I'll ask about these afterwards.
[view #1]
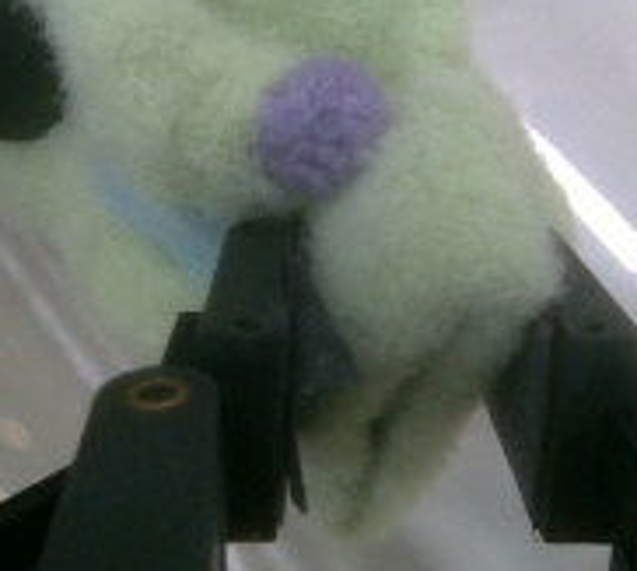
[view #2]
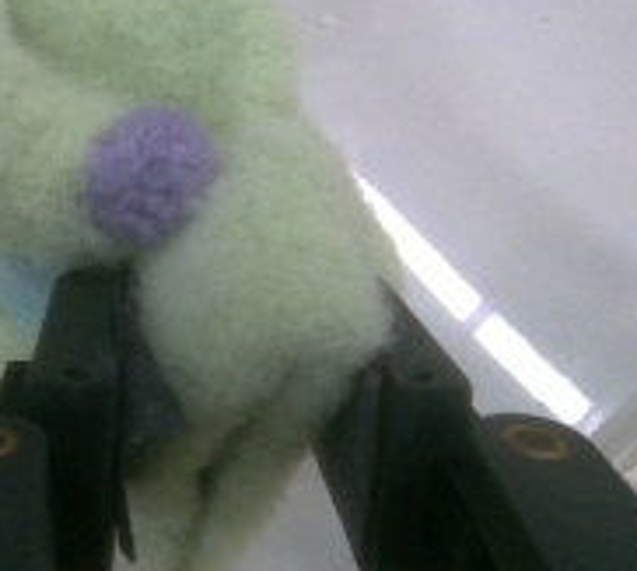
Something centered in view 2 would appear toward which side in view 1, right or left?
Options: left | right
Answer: right
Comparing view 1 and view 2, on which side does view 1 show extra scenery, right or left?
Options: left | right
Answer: left
